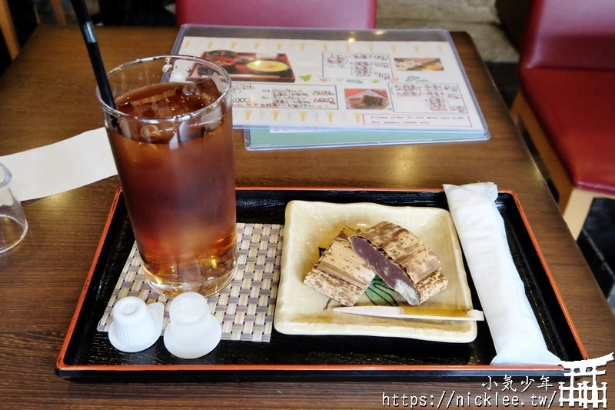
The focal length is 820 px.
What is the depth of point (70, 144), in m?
0.69
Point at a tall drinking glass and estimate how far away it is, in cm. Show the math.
Pixel: (175, 168)
Endpoints: (159, 58), (194, 291)
Span in pixels = sqrt((194 - 159)^2 + (291 - 58)^2) = 236 px
Real span ≈ 15.0 cm
Depth = focal length * real span / span in pixels = 820 * 15.0 / 236 = 52.1 cm
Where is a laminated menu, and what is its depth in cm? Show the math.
Pixel: (340, 82)
Endpoints: (174, 52), (473, 98)
Span in pixels = sqrt((473 - 174)^2 + (98 - 52)^2) = 303 px
Real span ≈ 28.6 cm
Depth = focal length * real span / span in pixels = 820 * 28.6 / 303 = 77.4 cm
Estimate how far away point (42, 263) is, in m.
0.58
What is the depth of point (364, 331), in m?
0.52
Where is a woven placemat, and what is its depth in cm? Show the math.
Pixel: (232, 300)
Endpoints: (108, 303), (278, 278)
Span in pixels = sqrt((278 - 108)^2 + (303 - 278)^2) = 172 px
Real span ≈ 11.8 cm
Depth = focal length * real span / span in pixels = 820 * 11.8 / 172 = 56.3 cm
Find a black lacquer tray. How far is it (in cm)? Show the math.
Pixel: (314, 350)
Endpoints: (71, 323), (563, 308)
Span in pixels = sqrt((563 - 71)^2 + (323 - 308)^2) = 492 px
Real span ≈ 31.6 cm
Depth = focal length * real span / span in pixels = 820 * 31.6 / 492 = 52.7 cm
